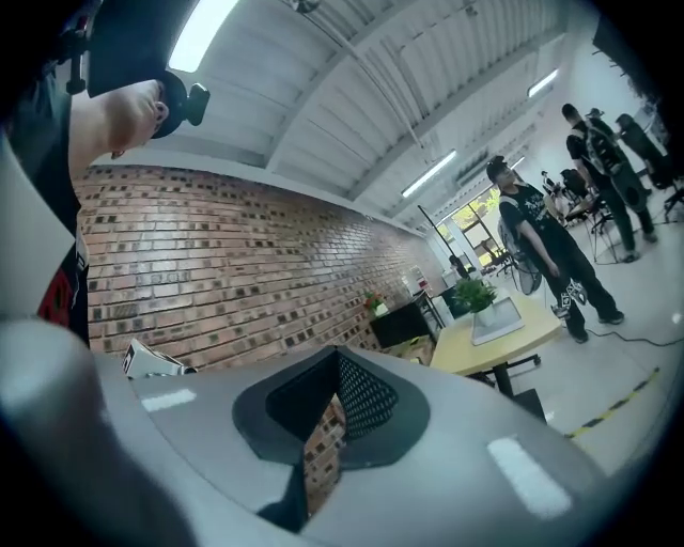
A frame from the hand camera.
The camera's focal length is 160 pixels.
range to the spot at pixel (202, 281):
24 in
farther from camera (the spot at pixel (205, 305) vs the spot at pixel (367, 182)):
the spot at pixel (367, 182)
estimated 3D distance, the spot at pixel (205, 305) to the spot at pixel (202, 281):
5 in
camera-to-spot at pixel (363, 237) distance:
81 in
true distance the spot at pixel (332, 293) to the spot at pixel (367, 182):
81 in
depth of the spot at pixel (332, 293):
46 in
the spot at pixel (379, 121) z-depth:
62 in
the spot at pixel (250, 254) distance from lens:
34 in
